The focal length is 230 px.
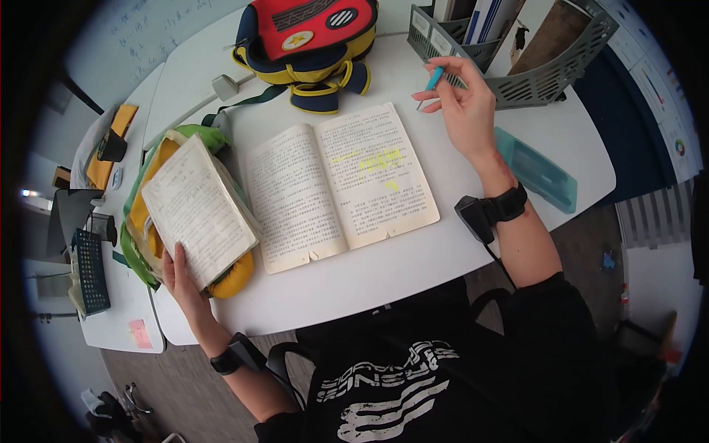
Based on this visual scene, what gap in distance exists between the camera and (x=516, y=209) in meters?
0.24

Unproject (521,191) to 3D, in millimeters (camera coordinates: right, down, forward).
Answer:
(200, -47, 237)

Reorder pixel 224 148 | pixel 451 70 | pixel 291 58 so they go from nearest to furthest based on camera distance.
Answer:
pixel 451 70
pixel 291 58
pixel 224 148

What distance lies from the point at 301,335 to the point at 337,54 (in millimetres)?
608

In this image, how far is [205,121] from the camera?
1.094 feet

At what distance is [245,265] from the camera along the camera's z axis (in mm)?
292

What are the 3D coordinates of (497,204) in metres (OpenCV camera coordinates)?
(0.167, -0.030, 0.250)

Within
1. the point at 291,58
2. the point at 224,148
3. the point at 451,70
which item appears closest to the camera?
the point at 451,70

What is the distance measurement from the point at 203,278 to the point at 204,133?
0.816 feet

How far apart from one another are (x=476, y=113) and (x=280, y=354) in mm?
565

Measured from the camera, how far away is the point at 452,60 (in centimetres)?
19.0

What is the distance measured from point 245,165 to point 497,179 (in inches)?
15.05

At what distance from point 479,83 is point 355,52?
0.24 m

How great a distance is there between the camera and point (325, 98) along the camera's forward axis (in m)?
0.32

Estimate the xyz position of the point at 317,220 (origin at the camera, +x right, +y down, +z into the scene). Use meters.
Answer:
(-0.064, -0.011, 0.301)

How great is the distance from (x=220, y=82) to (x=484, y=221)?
52.9 centimetres

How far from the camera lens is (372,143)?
324mm

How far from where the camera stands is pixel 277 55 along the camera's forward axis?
0.945 ft

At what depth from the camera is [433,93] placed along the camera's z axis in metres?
0.24

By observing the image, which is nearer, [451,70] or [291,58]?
[451,70]

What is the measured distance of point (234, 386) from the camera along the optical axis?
261 millimetres

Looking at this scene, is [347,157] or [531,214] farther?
[347,157]
